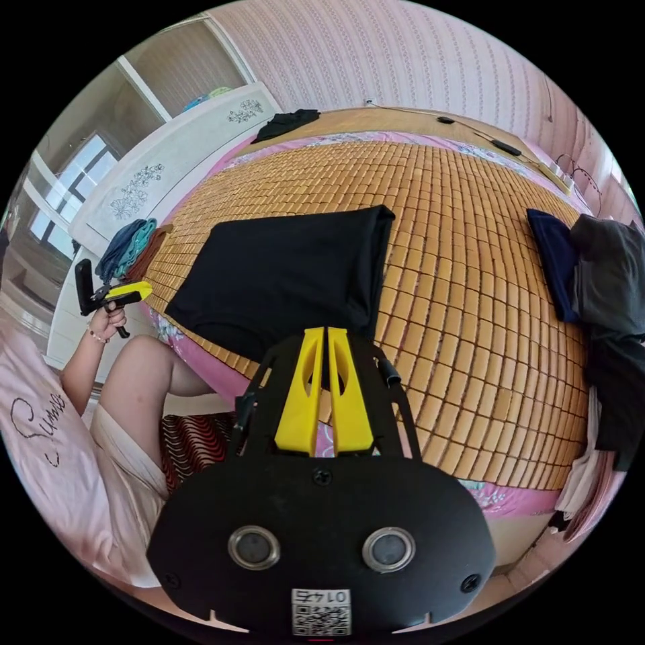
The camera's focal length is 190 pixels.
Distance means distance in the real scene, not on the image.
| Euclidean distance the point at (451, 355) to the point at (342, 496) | 0.215 metres |
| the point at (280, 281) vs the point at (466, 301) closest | The point at (466, 301) |
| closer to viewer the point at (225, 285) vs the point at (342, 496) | The point at (342, 496) |
